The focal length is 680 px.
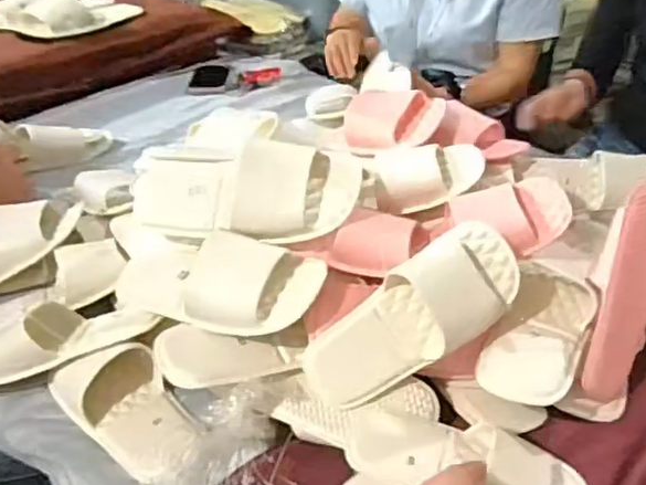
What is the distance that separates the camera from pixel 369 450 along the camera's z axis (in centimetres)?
61.7

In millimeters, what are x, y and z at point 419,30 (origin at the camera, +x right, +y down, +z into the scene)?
(218, -456, 1523)

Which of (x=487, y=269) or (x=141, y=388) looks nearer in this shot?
(x=487, y=269)

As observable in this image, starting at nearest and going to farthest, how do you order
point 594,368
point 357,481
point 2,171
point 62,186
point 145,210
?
point 357,481 → point 594,368 → point 145,210 → point 2,171 → point 62,186

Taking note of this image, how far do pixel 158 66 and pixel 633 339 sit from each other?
1.358 metres

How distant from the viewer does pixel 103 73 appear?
1637 millimetres

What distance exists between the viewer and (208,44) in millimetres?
1795

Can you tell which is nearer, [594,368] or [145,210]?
[594,368]

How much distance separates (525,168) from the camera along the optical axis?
2.943ft

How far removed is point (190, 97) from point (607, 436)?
3.912ft

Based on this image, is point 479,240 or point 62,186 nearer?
point 479,240

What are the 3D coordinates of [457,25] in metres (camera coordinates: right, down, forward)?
(0.297, -0.458, 1.488)

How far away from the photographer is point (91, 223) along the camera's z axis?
94.1cm

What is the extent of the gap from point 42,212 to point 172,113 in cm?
63.7

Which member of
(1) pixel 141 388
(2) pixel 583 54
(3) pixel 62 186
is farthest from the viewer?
(2) pixel 583 54

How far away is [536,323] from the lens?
2.303 feet

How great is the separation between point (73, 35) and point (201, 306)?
107.1 cm

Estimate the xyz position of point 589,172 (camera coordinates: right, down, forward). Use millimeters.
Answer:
(427, -109, 1056)

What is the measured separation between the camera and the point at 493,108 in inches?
59.99

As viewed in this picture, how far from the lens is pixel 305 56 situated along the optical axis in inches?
104.43

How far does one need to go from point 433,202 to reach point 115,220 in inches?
17.45

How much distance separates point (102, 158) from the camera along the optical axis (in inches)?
48.86

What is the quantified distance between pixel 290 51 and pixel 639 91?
1481 mm
